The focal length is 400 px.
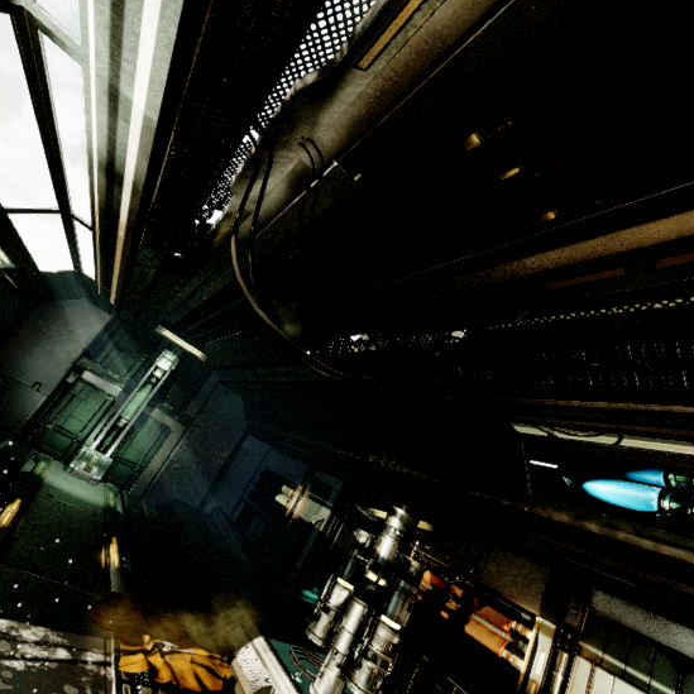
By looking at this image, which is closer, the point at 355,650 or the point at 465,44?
the point at 465,44

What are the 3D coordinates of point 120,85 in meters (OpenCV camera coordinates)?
(-1.49, -1.72, 2.69)

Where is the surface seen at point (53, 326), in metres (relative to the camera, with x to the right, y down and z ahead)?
(-8.07, -0.55, 11.24)

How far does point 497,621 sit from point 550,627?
0.77 m

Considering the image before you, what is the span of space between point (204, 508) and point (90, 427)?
4.18 m

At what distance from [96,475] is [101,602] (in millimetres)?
6651

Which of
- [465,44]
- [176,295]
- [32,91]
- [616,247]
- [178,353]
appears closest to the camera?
[465,44]

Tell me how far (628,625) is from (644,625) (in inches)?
5.8

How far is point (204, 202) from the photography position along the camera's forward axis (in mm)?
4150

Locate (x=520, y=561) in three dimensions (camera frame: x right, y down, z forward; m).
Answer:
(2.39, 2.97, 5.52)

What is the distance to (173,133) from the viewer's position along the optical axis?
116 inches

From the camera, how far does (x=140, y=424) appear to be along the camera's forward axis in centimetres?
1219

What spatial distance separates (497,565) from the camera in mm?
5726

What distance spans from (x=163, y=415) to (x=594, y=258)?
12463mm

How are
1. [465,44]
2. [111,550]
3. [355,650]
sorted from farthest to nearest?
[111,550] > [355,650] > [465,44]

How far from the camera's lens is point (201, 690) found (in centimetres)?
459

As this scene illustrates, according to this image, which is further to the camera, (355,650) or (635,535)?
(355,650)

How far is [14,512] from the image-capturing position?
6.45 meters

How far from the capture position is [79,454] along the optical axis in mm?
10779

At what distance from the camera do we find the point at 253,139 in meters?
2.89

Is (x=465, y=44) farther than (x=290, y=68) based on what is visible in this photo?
No

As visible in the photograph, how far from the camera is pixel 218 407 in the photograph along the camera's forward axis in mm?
13341

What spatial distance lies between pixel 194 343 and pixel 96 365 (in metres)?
2.74
